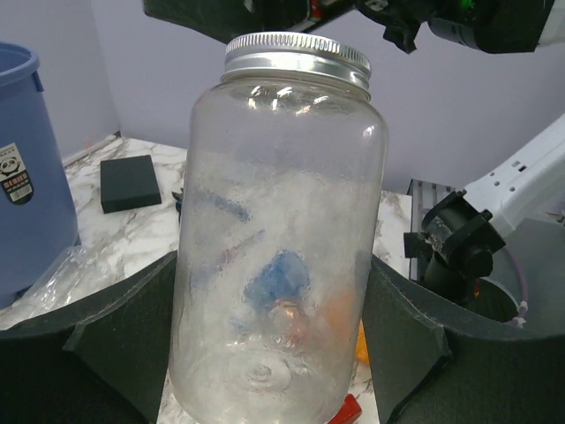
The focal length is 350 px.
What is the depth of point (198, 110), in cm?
10.9
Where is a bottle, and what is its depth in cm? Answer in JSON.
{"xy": [285, 159], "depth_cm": 10.1}
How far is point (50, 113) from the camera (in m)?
0.707
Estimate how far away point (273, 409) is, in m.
0.112
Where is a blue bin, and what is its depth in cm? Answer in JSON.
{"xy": [38, 214], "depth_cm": 42.6}
